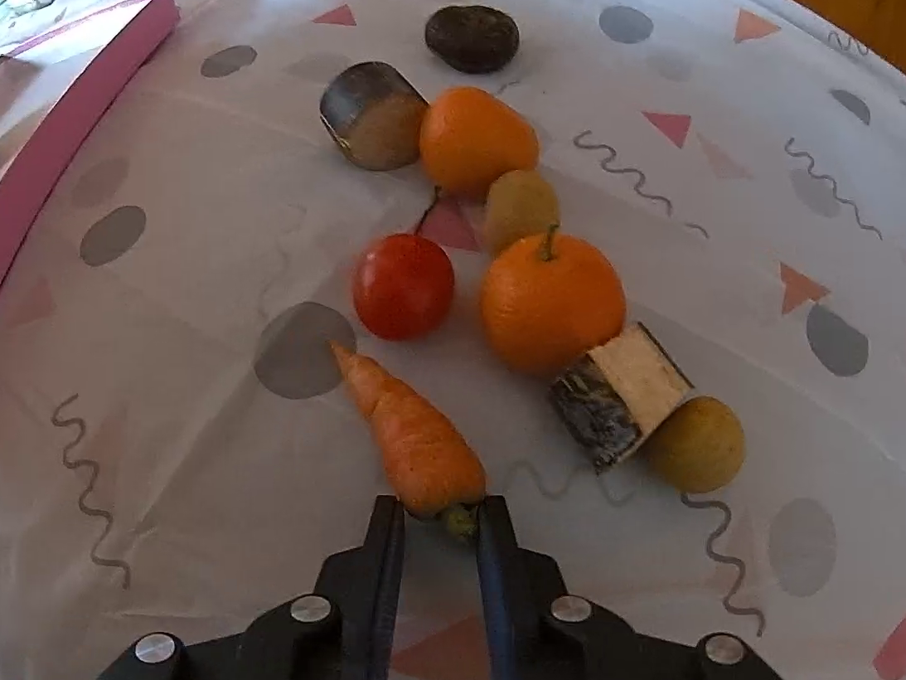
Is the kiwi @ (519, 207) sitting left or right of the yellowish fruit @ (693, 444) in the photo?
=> left
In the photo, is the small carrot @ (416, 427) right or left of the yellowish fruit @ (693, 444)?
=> left
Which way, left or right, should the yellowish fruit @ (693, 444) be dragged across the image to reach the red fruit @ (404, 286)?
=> left
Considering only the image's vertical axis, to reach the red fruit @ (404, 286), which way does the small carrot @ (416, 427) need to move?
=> up
